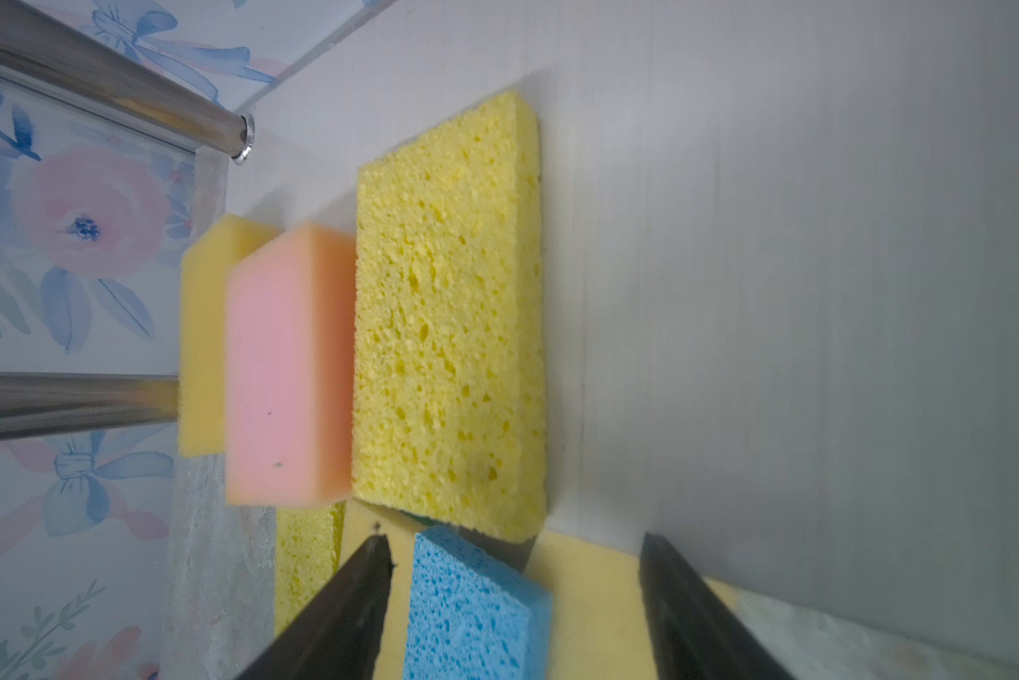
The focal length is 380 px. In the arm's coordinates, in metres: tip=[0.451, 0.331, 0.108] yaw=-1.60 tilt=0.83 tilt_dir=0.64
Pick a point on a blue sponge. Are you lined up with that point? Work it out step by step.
Blue sponge: at (481, 612)
Where the gripper would land, going straight down: (534, 543)
Error right in the image ≈ -0.051 m
Error up in the image ≈ -0.046 m
Image right, in the arm's axes = (cos(yaw), sin(yaw)) = (cos(-1.60), sin(-1.60)) = (-0.029, -1.000)
Image up, in the arm's axes = (-sin(yaw), cos(yaw)) = (1.000, -0.029)
Move = error right × image right + error up × image up = -0.051 × (-0.029, -1.000) + (-0.046) × (1.000, -0.029) = (-0.045, 0.052) m
Target = tip + move = (0.451, 0.331) + (-0.045, 0.052) = (0.406, 0.383) m
Length of the move = √((-0.045)² + 0.052²) = 0.069 m
Lined up (within 0.02 m)? 0.069 ≥ 0.02, so no
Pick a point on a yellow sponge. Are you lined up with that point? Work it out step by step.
Yellow sponge: at (450, 409)
Where the gripper would land, going straight down: (534, 543)
Error right in the image ≈ -0.026 m
Error up in the image ≈ 0.033 m
Image right, in the arm's axes = (cos(yaw), sin(yaw)) = (cos(-1.60), sin(-1.60)) = (-0.029, -1.000)
Image up, in the arm's axes = (-sin(yaw), cos(yaw)) = (1.000, -0.029)
Move = error right × image right + error up × image up = -0.026 × (-0.029, -1.000) + 0.033 × (1.000, -0.029) = (0.034, 0.025) m
Target = tip + move = (0.451, 0.331) + (0.034, 0.025) = (0.485, 0.356) m
Length of the move = √(0.034² + 0.025²) = 0.042 m
Lined up (within 0.02 m)? 0.042 ≥ 0.02, so no
